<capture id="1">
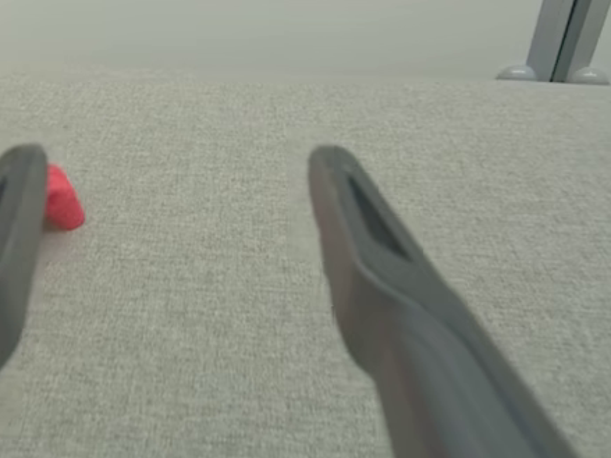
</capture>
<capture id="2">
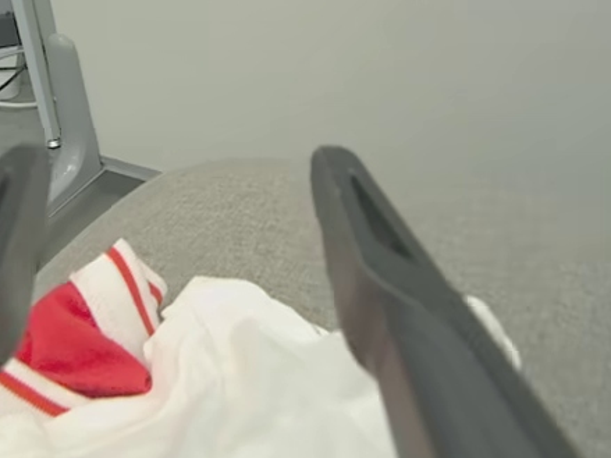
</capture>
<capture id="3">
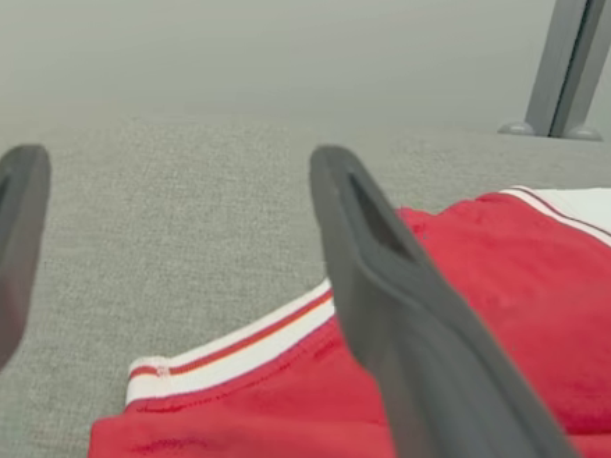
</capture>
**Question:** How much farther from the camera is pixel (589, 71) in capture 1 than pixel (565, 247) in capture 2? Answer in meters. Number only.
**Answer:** 0.425

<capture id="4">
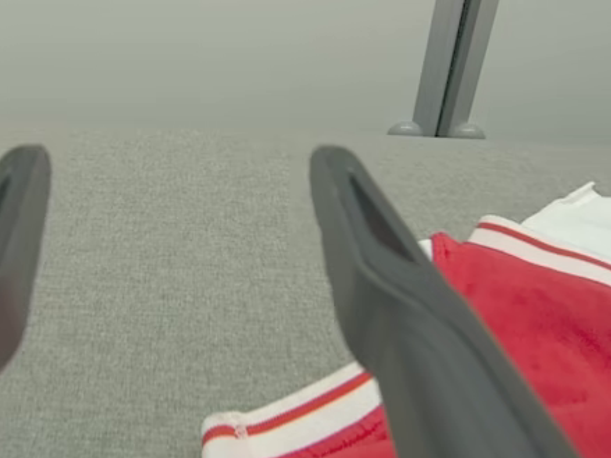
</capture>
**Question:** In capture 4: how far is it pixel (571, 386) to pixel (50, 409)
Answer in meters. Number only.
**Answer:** 0.185

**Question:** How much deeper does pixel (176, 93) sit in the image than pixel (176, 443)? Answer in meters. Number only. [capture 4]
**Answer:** 0.487

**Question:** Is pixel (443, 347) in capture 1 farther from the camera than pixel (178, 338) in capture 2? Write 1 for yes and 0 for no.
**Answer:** 0

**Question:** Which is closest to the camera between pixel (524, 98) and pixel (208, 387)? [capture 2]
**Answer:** pixel (208, 387)

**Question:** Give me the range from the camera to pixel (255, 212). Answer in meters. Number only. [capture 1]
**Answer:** 0.287

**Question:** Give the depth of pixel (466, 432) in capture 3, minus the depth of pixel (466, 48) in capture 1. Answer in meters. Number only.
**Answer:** -0.626

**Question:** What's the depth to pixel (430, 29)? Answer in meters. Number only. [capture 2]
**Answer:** 0.553

